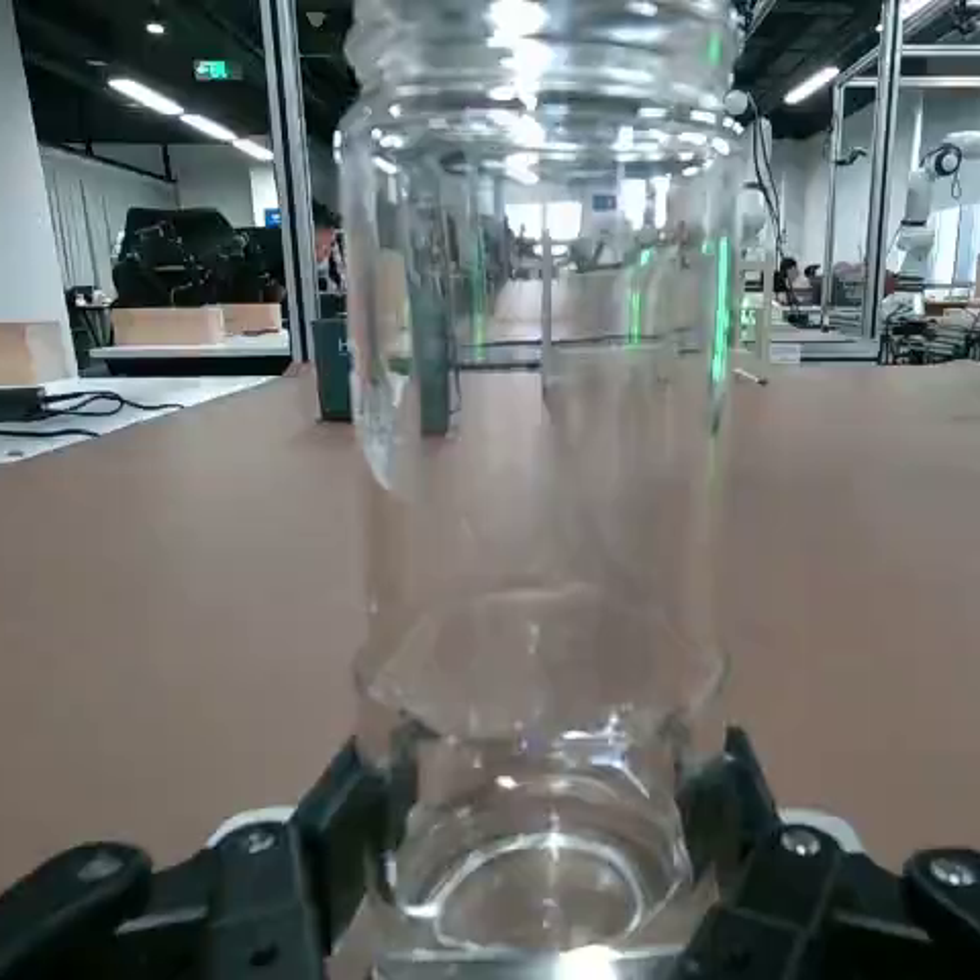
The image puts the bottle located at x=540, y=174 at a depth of 4.1 inches.
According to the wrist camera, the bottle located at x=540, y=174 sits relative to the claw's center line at 3.9 inches up.
